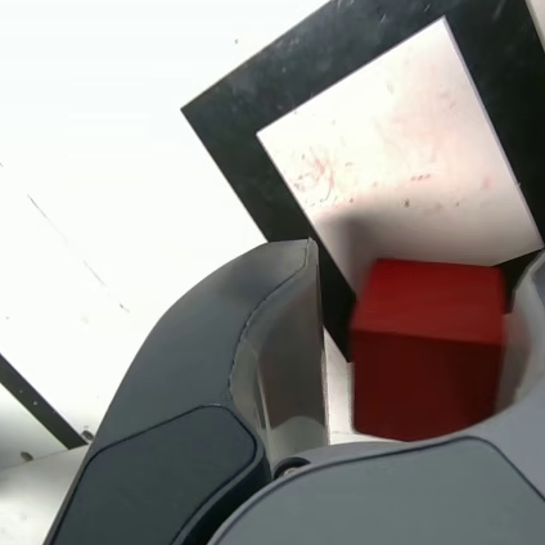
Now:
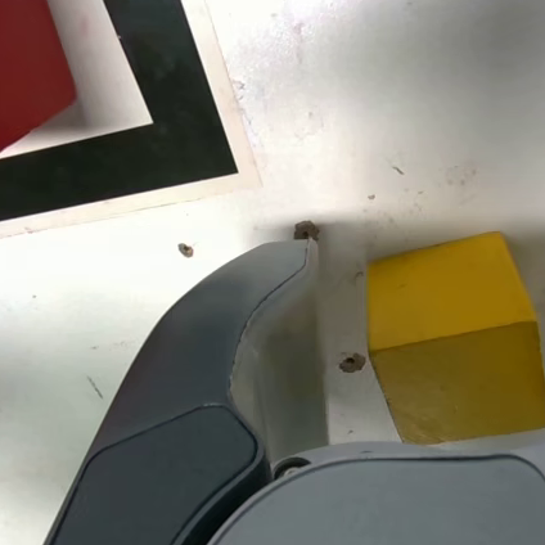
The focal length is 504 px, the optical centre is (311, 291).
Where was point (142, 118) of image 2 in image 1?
[533, 245]
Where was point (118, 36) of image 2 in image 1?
[518, 183]
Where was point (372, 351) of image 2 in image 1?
moved
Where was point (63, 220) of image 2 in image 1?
hidden
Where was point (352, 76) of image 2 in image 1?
out of view
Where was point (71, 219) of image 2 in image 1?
hidden
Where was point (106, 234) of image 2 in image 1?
hidden
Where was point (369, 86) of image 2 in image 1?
out of view
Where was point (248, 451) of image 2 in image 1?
on the gripper
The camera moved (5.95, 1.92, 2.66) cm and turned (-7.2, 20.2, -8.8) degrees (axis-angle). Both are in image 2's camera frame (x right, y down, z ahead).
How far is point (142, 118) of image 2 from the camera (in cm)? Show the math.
In image 1: (533, 245)
Lens distortion: small
Corrected for the turn = (533, 245) rotated by (7.2, -20.2, 8.8) degrees = (353, 206)
Disparity in x = 353 - 142 = 211 px
Pixels from centre = 353 - 311 = 42 px
Depth = (focal length * move right - pixels from centre * move ahead) / disparity = (504 * 5.95 - 42 * 2.66) / 211 = (2998.8 - 111.72) / 211 = 2887.08 / 211 = 13.7 cm
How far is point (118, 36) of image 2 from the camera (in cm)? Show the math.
In image 1: (518, 183)
Lens distortion: small
Corrected for the turn = (518, 183) rotated by (7.2, -20.2, 8.8) degrees = (351, 145)
Disparity in x = 351 - 118 = 233 px
Pixels from centre = 351 - 311 = 40 px
Depth = (focal length * move right - pixels from centre * move ahead) / disparity = (504 * 5.95 - 40 * 2.66) / 233 = (2998.8 - 106.4) / 233 = 2892.4 / 233 = 12.4 cm
